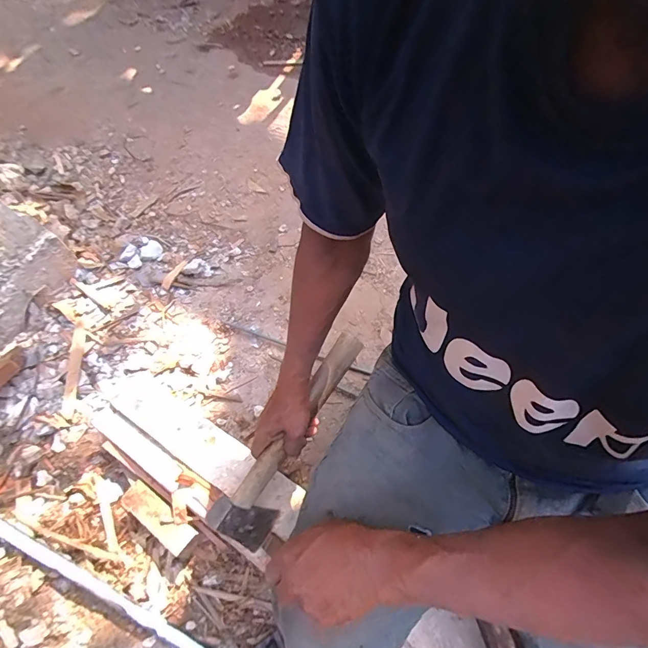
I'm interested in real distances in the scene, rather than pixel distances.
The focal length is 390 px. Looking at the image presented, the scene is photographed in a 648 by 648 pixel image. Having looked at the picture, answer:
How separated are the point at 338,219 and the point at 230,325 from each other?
521mm

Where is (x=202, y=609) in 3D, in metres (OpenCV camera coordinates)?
(-0.186, 0.437, 0.596)

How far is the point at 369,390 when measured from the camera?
494mm

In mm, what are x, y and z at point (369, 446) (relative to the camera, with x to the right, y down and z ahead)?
(52, 141, 446)

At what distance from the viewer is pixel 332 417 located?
744 mm

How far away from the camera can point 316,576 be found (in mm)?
355

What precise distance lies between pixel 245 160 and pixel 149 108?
408mm

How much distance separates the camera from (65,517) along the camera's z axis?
0.648m

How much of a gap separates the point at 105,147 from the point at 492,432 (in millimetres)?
1236

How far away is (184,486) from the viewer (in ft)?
1.994

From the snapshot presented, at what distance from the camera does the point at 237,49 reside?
53.10 inches

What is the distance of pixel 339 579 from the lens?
349mm

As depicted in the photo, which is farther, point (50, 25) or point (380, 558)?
point (50, 25)

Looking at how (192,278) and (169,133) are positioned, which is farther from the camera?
(169,133)

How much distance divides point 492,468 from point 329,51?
1.396 feet

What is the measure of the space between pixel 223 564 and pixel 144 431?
0.253 meters

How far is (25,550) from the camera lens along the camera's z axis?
2.054ft

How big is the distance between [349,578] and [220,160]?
1059 millimetres

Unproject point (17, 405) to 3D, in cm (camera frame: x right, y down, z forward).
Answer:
(-59.2, 15.7, 75.3)

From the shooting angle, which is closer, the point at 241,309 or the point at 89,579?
the point at 89,579

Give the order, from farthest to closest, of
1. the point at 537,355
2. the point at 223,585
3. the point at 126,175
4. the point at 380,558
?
the point at 126,175, the point at 223,585, the point at 380,558, the point at 537,355

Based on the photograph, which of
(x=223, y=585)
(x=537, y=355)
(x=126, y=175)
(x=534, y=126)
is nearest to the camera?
(x=534, y=126)

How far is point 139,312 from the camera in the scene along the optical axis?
86.4 centimetres
